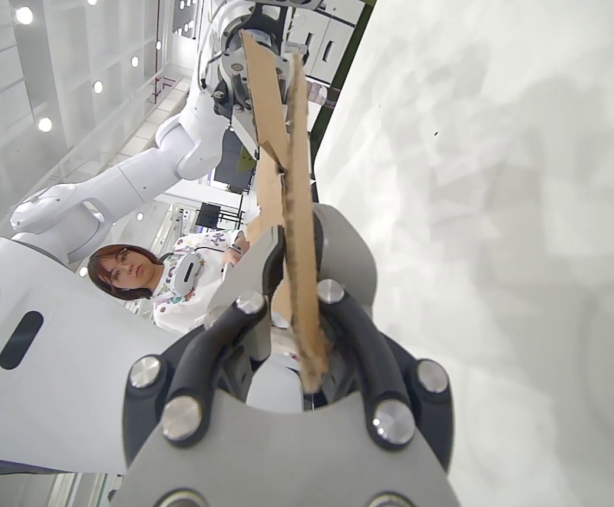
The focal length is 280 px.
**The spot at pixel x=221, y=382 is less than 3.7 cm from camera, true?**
no

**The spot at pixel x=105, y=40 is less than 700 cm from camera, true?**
yes

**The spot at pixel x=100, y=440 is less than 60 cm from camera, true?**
yes

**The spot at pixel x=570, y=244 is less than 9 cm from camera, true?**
no

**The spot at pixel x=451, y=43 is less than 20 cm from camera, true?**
no

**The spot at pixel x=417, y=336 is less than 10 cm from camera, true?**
no

